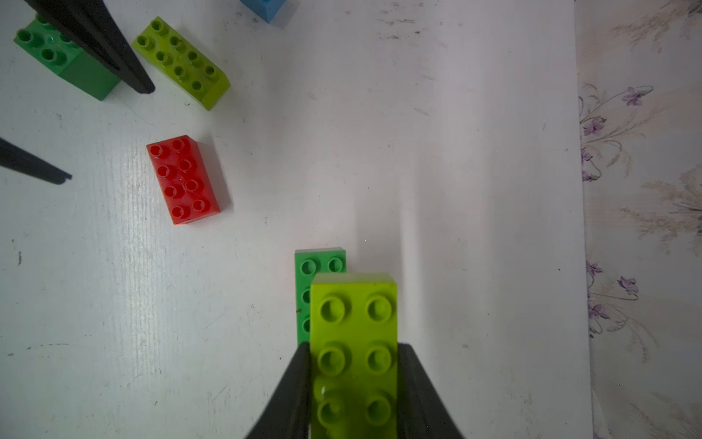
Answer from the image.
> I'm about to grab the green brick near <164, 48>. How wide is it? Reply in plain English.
It's about 3.1 centimeters across.
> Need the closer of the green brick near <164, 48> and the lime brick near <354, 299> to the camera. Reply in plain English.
The lime brick, by the look of it.
